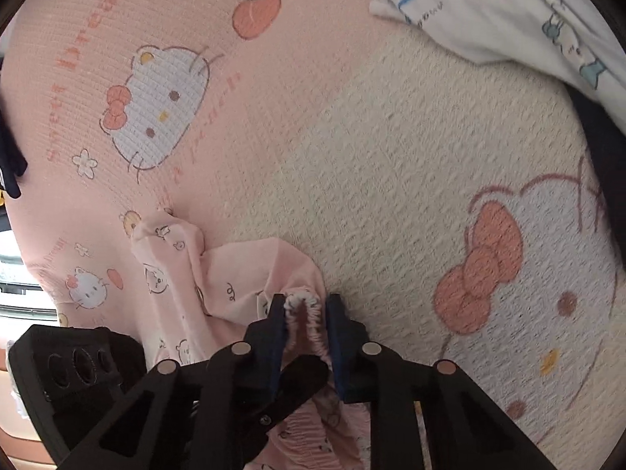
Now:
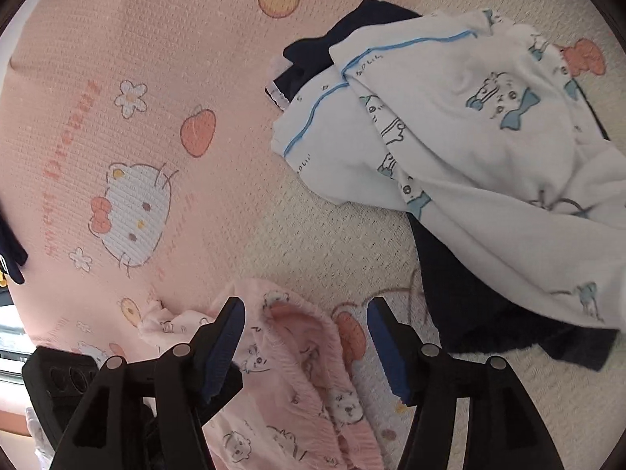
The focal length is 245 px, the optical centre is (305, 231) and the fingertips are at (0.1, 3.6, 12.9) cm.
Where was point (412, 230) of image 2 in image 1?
[576, 108]
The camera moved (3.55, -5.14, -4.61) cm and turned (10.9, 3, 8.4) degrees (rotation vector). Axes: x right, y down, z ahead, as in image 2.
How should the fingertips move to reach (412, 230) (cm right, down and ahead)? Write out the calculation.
Same point in image 1: (576, 108)
Lens distortion: too large to triangulate
Estimated depth ≈ 13.0 cm
Right of the camera ≈ 6.1 cm
Down from the camera ≈ -0.1 cm
Offset = (right, down, depth) − fingertips = (6.1, -0.1, 13.0) − (0.1, 3.6, 12.9) = (6.0, -3.7, 0.1) cm
If I closed now, would that point be between the fingertips? no
